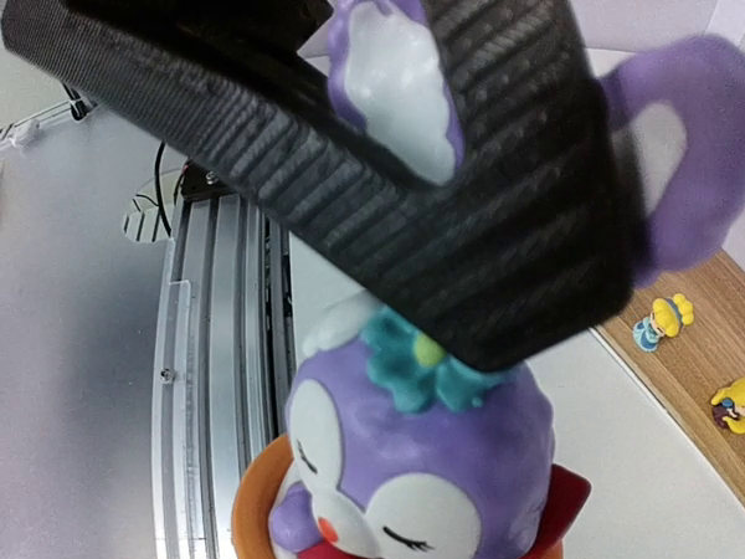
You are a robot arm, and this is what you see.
For alignment with the toy near [672, 316], is a left correction of the hand required?
Answer: no
How far does the TCP still need to travel forward to reach the level of the toy near [672, 316]? (Unit: cm)
Answer: roughly 16.1 cm
